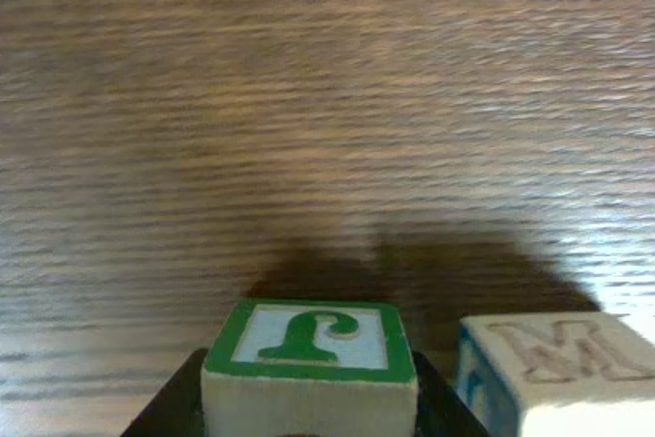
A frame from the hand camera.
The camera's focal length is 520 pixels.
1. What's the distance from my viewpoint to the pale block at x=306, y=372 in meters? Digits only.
0.076
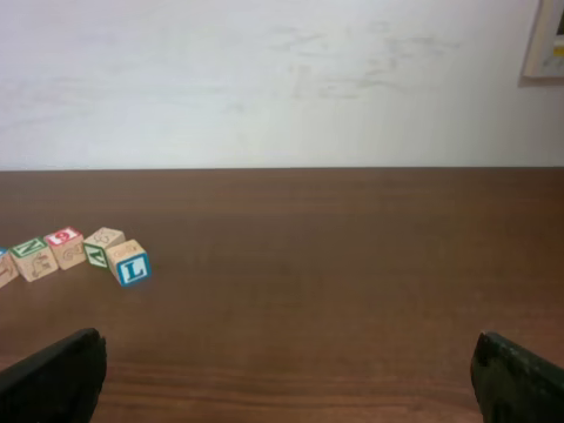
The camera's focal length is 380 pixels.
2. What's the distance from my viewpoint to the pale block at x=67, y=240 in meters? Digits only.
0.404
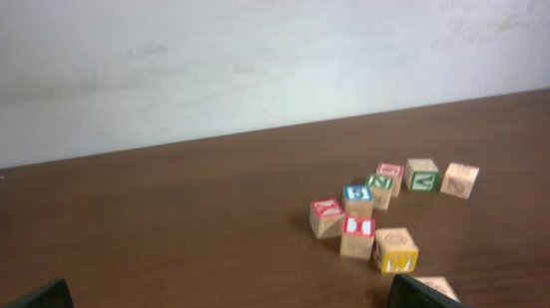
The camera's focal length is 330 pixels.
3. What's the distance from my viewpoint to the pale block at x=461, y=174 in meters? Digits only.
0.393
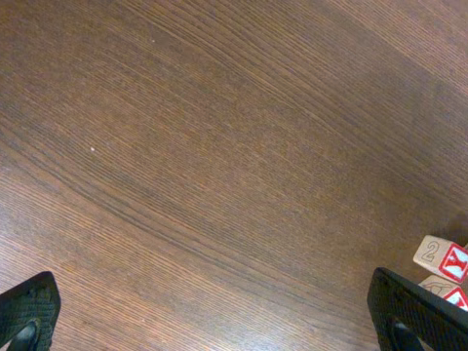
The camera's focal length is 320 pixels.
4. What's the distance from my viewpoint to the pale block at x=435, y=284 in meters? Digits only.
0.306
